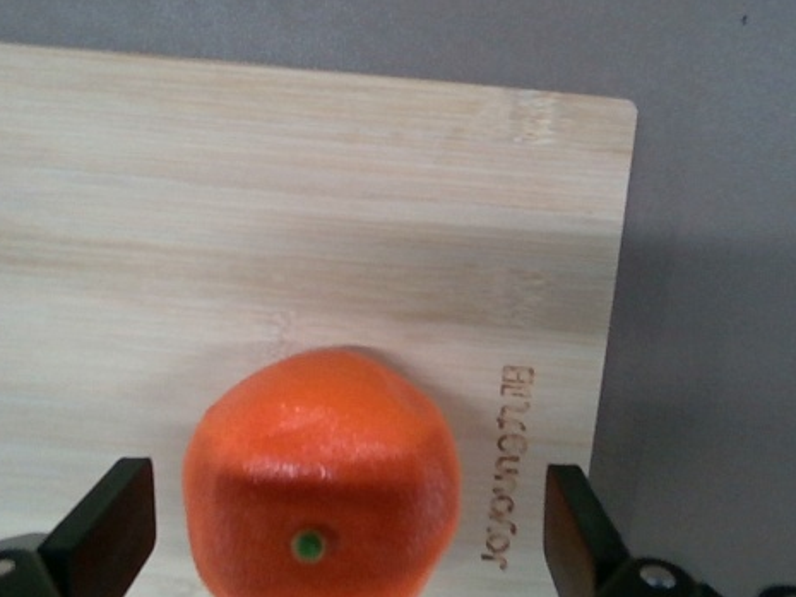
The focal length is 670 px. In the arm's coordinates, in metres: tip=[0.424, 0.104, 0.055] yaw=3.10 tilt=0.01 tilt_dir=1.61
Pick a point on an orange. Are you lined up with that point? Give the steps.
Orange: at (320, 474)
Spot straight below the gripper: (350, 500)
Error right in the picture ≈ -0.007 m
Error up in the picture ≈ 0.009 m
Picture right, in the arm's axes = (cos(yaw), sin(yaw)) = (cos(3.10), sin(3.10)) = (-0.999, 0.042)
Picture up, in the arm's axes = (-sin(yaw), cos(yaw)) = (-0.042, -0.999)
Move = error right × picture right + error up × picture up = -0.007 × (-0.999, 0.042) + 0.009 × (-0.042, -0.999) = (0.007, -0.009) m
New position = tip + move = (0.424, 0.104) + (0.007, -0.009) = (0.431, 0.095) m
Length of the move = √(0.007² + (-0.009)²) = 0.011 m
Lined up (within 0.02 m)? 0.011 < 0.02, so yes
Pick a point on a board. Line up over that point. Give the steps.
Board: at (88, 238)
Spot straight below the gripper: (350, 500)
Error right in the picture ≈ -0.083 m
Error up in the picture ≈ 0.063 m
Picture right, in the arm's axes = (cos(yaw), sin(yaw)) = (cos(3.10), sin(3.10)) = (-0.999, 0.042)
Picture up, in the arm's axes = (-sin(yaw), cos(yaw)) = (-0.042, -0.999)
Move = error right × picture right + error up × picture up = -0.083 × (-0.999, 0.042) + 0.063 × (-0.042, -0.999) = (0.080, -0.066) m
New position = tip + move = (0.424, 0.104) + (0.080, -0.066) = (0.504, 0.038) m
Length of the move = √(0.080² + (-0.066)²) = 0.104 m
Lined up before the move (within 0.02 m)? 0.104 ≥ 0.02, so no
